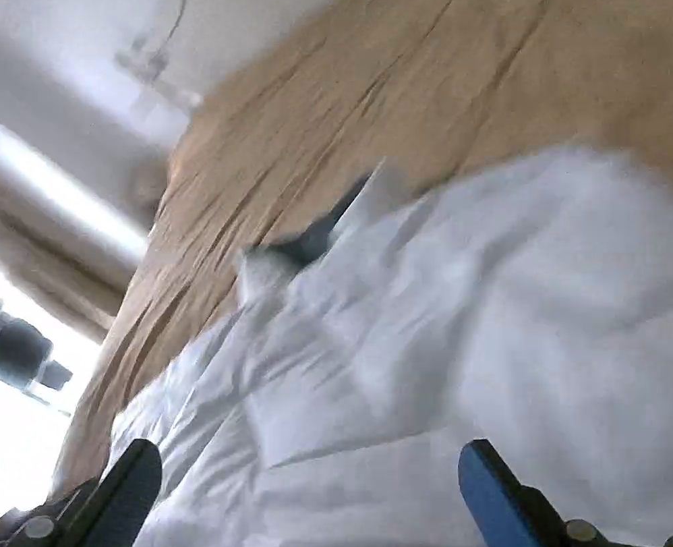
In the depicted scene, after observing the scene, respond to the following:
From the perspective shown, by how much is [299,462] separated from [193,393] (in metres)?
0.16

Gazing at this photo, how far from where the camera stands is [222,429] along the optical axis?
11.76 inches

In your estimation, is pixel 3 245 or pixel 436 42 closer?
pixel 436 42

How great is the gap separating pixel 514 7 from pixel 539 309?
552 millimetres

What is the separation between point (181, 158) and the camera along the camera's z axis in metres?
1.39

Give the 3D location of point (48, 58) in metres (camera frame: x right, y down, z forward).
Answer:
(-1.192, -0.990, 1.275)

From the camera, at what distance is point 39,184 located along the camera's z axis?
4.790 ft

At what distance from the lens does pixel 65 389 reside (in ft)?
4.67

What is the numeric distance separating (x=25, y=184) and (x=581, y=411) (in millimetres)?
2032

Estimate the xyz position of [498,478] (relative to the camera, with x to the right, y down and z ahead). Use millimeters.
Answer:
(40, 47, 84)

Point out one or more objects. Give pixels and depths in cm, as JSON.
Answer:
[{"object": "bedspread", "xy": [447, 55], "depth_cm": 52.1}]

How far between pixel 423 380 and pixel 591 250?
0.384 feet

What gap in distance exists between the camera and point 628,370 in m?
0.14

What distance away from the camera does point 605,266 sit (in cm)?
17.4

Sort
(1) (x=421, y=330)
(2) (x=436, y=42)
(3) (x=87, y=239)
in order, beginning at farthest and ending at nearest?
(3) (x=87, y=239) > (2) (x=436, y=42) > (1) (x=421, y=330)

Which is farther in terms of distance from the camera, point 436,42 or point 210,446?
point 436,42

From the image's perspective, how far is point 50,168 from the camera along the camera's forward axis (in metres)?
1.42

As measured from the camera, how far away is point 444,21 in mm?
626
